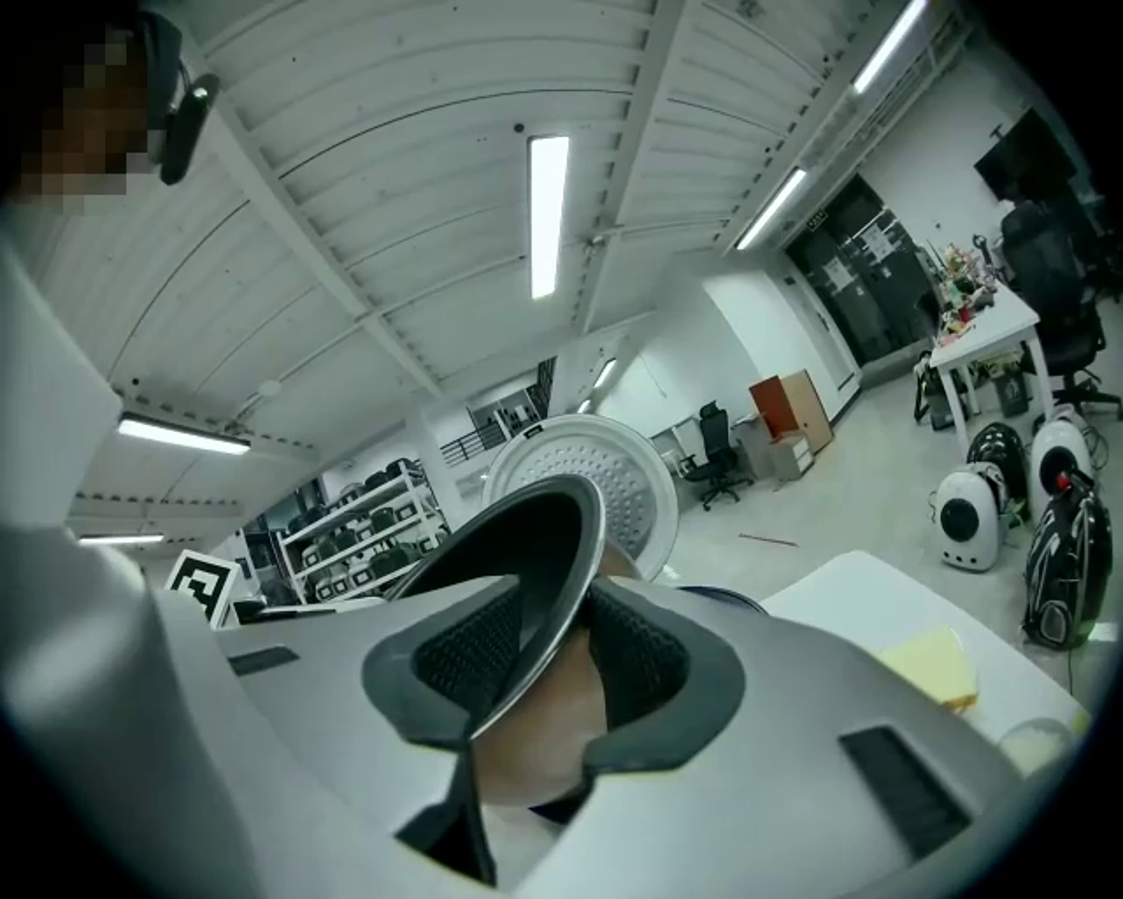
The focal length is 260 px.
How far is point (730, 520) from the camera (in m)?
2.21
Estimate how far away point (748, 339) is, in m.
2.58
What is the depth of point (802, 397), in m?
2.27
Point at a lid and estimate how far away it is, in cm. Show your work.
Pixel: (597, 459)
Edges: (506, 443), (677, 521)
Size in pixels = sqrt((677 - 506)^2 + (521 - 443)^2) = 188 px
True size: about 25.9 cm
Depth = focal length * true size / size in pixels = 260 * 25.9 / 188 = 35.8 cm
